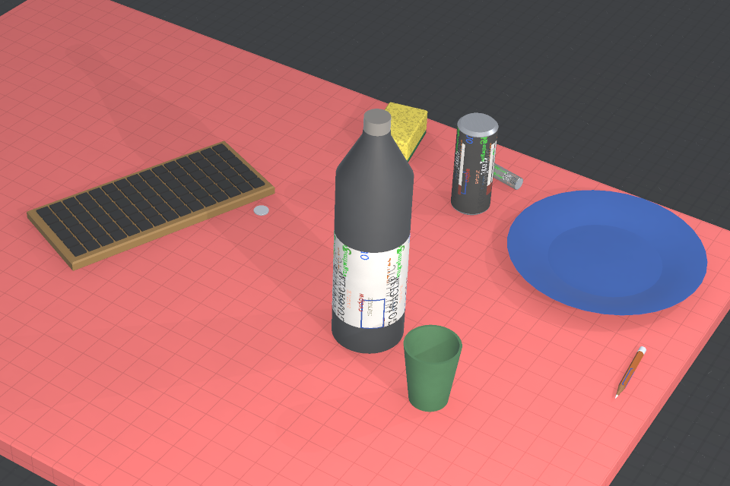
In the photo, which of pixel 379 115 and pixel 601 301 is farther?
pixel 601 301

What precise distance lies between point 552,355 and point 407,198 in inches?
11.22

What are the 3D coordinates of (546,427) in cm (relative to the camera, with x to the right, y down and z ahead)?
(20.6, 21.0, 175.0)

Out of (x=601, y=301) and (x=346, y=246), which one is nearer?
(x=346, y=246)

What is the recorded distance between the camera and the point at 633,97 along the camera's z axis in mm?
3740

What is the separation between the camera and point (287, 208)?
2054 mm

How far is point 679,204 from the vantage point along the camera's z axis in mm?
3406

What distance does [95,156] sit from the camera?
6.992ft

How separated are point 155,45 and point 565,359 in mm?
888

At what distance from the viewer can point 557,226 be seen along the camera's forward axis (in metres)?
2.030

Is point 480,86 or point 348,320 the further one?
point 480,86

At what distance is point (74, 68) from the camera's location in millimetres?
2305

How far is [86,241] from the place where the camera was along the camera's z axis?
1.960 metres

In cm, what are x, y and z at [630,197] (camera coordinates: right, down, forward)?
(35.6, -6.1, 206.4)

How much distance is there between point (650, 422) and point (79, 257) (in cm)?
73.2

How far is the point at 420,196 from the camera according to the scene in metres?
2.085

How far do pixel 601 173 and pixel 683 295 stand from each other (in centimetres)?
160.2
